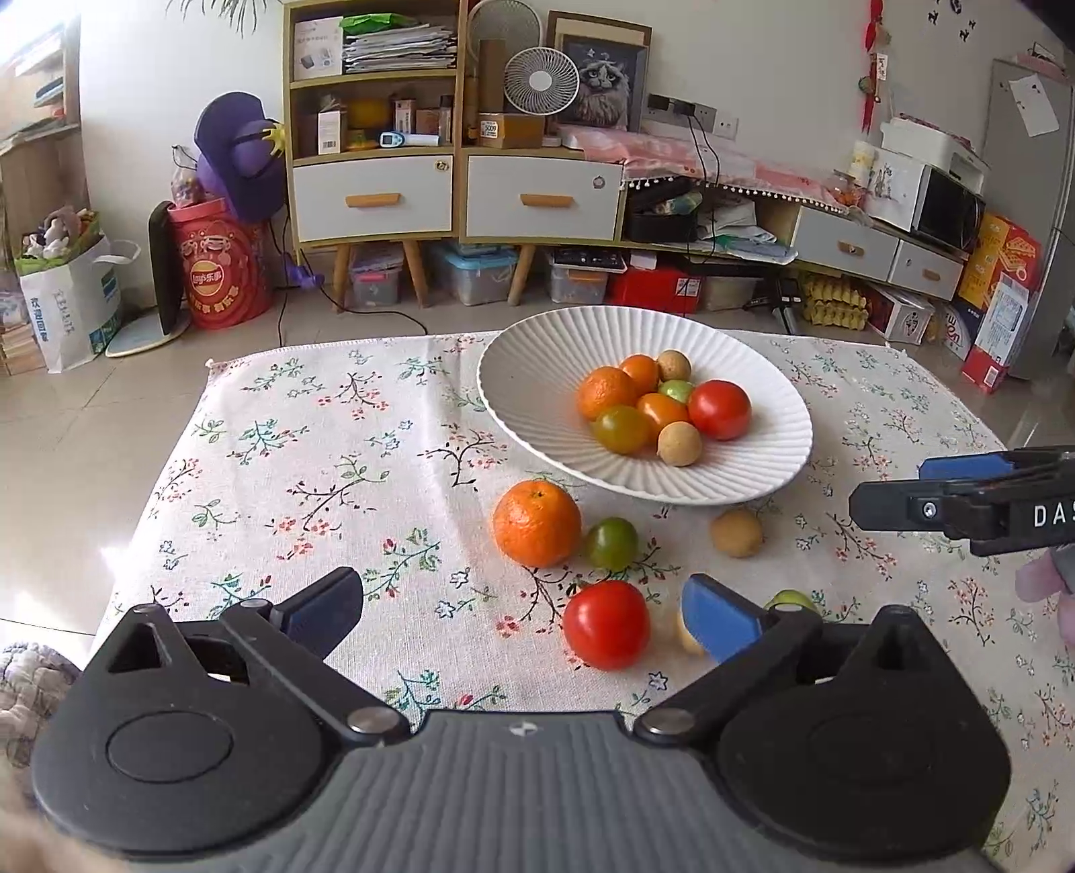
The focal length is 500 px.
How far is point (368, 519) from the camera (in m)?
0.253
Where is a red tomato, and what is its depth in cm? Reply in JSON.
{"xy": [606, 620], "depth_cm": 18.5}
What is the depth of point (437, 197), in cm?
97.8
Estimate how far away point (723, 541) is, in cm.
24.0
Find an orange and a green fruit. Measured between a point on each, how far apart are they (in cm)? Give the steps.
Orange: pixel (535, 520), depth: about 21.8 cm
Green fruit: pixel (610, 546), depth: about 22.5 cm
Gap in the image plane: about 3.7 cm
Depth gap = 22.5 - 21.8 = 0.7 cm
Total distance = sqrt(gap in the image plane^2 + depth gap^2) = sqrt(3.7^2 + 0.7^2) = 3.8 cm
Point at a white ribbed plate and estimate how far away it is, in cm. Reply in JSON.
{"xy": [531, 371], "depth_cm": 32.0}
